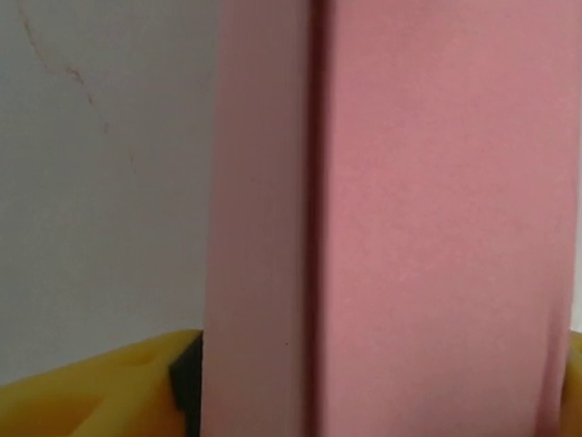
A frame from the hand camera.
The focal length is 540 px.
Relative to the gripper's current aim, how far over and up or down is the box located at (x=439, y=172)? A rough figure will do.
Right: 1 cm / up: 4 cm.
